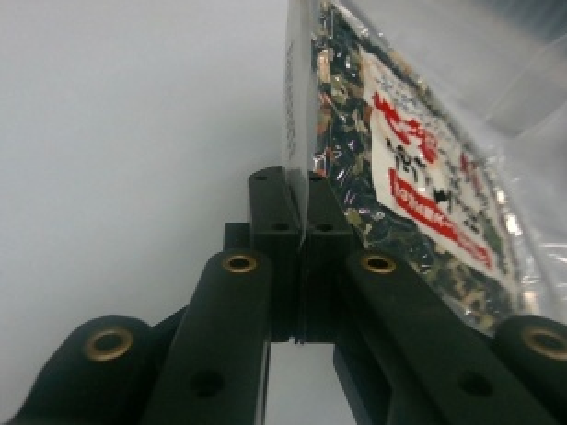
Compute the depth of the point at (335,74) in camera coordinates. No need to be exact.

0.16 m

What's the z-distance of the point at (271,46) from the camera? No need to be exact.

0.32 m

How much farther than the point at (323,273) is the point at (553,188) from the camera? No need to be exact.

0.23 m

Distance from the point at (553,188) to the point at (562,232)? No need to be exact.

0.04 m

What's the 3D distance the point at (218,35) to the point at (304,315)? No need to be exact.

0.27 m

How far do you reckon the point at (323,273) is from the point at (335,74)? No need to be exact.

0.10 m

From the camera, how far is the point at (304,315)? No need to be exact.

0.09 m

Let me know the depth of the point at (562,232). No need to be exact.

0.28 m

